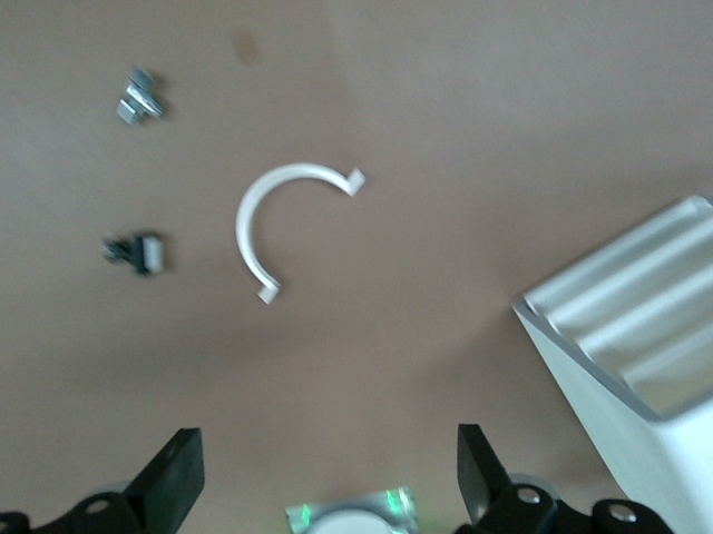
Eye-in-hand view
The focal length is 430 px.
Say the depth of the point at (247, 391). Measure in centimeters. A rough figure will do. Reply in plain English. -> The z-distance from the camera to the point at (247, 391) is 60 centimeters.
Could you check which is nearer to the camera, the point at (515, 261) or the point at (655, 428)? Reply in plain English. -> In the comparison between the point at (515, 261) and the point at (655, 428), the closer to the camera is the point at (655, 428).
Estimate the distance between the camera and the point at (259, 439). Measure in centimeters. A rough figure will do. Reply in plain English. -> The camera is separated from the point at (259, 439) by 62 centimeters.
How far away does the point at (611, 41) sit from the point where this was shot, in centimeters? A rough figure will do. Reply in plain English. -> The image puts the point at (611, 41) at a depth of 51 centimeters.
